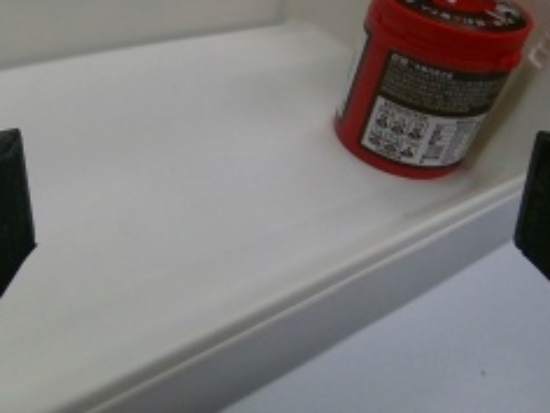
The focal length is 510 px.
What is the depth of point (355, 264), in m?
0.154
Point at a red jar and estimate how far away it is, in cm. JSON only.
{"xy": [429, 73], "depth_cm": 20.0}
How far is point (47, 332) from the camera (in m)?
0.154
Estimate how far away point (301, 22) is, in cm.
34.5
